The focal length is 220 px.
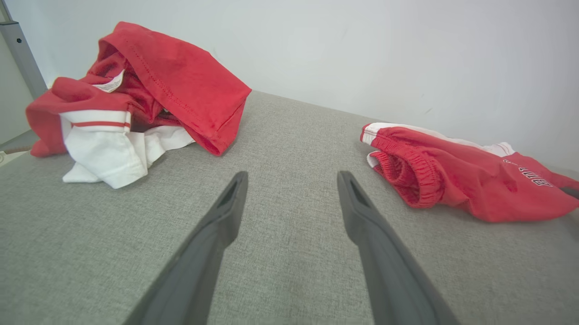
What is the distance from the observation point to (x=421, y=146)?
24.2 centimetres

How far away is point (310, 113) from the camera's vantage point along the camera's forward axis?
39.3 cm

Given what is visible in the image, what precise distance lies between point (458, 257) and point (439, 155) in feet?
0.327

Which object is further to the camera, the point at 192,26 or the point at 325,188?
the point at 192,26

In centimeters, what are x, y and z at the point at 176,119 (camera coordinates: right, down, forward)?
(-13.1, -6.2, 25.2)

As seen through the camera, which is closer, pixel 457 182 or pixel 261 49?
pixel 457 182

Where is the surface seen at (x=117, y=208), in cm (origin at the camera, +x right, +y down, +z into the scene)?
(-15.3, 3.2, 19.2)

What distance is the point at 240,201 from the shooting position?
9.7 cm

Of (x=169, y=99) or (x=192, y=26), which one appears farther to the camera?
(x=192, y=26)

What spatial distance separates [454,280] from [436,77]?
52.1 cm

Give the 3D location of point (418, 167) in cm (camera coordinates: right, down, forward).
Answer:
(12.5, -0.5, 21.3)

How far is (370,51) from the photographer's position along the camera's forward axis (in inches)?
20.52

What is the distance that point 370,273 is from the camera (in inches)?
2.83

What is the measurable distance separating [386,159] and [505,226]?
0.499ft

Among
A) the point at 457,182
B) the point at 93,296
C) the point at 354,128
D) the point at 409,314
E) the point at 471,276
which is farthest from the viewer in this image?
the point at 354,128

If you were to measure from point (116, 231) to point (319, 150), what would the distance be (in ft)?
0.747

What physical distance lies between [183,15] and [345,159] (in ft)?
1.886

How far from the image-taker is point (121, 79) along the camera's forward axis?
8.43 inches

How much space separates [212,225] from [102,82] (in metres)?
0.240

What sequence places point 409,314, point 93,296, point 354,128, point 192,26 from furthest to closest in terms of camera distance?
point 192,26 → point 354,128 → point 93,296 → point 409,314

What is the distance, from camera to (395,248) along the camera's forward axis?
6.8cm

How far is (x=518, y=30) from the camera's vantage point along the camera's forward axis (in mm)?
444

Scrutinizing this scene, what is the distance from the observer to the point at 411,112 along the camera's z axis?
22.94 inches
